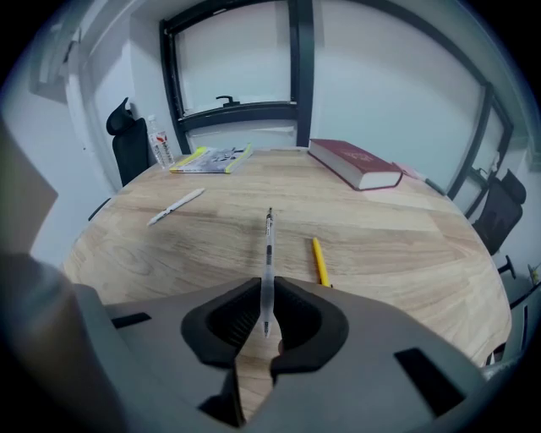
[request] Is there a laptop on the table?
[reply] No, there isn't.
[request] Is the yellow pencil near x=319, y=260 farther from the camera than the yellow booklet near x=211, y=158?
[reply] no
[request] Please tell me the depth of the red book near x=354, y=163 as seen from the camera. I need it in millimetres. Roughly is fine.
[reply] 248 mm
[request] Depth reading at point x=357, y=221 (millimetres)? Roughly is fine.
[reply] 187 mm
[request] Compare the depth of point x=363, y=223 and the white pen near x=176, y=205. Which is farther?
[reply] the white pen near x=176, y=205
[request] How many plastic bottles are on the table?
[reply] There is one plastic bottle.
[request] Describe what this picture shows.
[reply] A gripper holds a pen over a wooden table that has other writing tools, a thick dark red book, a magazine and a plastic bottle on it, with windows behind.
